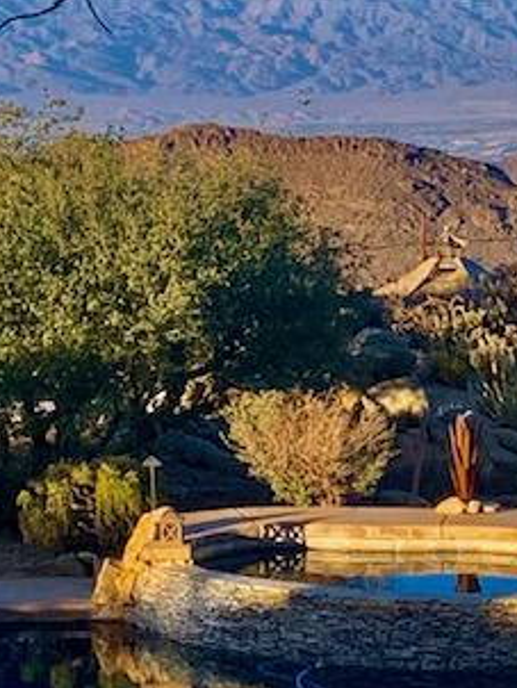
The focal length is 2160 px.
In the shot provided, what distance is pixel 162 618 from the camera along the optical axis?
1698 cm

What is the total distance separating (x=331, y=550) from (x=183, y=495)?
395 centimetres

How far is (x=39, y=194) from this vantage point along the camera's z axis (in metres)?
22.0

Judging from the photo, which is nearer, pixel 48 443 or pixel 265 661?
pixel 265 661

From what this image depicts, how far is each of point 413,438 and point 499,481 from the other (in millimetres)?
1125

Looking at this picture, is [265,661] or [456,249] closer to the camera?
[265,661]

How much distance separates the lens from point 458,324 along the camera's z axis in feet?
99.3

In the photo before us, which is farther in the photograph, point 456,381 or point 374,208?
point 374,208

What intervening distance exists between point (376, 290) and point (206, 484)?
16.8 meters

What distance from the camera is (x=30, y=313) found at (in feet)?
70.5

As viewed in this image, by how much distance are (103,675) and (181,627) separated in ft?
4.08

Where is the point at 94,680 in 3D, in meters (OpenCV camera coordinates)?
(-1.16, 2.38, 15.57)

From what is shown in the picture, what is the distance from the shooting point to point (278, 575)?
17.8 metres

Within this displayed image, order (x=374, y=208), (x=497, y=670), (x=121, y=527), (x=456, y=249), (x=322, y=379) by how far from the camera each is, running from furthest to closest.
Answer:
(x=374, y=208), (x=456, y=249), (x=322, y=379), (x=121, y=527), (x=497, y=670)

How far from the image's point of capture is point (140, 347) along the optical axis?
21718 mm

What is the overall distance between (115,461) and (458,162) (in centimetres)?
5651

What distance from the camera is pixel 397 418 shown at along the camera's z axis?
23684mm

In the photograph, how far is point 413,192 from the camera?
71350mm

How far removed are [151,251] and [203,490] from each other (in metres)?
2.66

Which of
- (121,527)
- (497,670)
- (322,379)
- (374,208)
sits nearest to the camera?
(497,670)

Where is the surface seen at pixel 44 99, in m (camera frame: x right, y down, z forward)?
(-2.42, -2.77, 24.40)

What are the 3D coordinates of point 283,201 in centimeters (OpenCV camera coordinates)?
(28, -158, 2389)

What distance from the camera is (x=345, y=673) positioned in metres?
15.8
